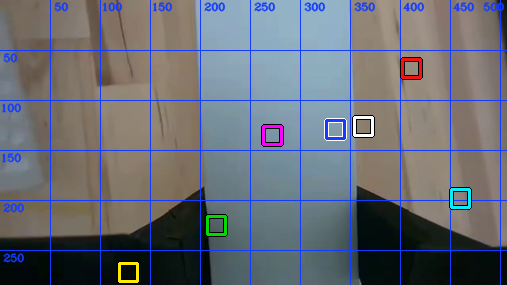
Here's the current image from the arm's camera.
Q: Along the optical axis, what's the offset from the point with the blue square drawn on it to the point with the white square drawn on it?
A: 4.9 in
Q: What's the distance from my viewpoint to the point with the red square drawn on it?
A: 8.9 in
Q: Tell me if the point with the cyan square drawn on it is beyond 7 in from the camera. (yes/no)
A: yes
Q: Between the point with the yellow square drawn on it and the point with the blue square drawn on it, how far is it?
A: 2.7 in
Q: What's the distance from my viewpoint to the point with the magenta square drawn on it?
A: 3.2 in
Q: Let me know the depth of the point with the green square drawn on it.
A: 3.1 in
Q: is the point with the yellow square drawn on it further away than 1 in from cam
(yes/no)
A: yes
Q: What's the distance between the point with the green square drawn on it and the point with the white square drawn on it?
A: 6.6 in
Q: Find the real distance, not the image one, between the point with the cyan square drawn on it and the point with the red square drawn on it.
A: 4.9 in
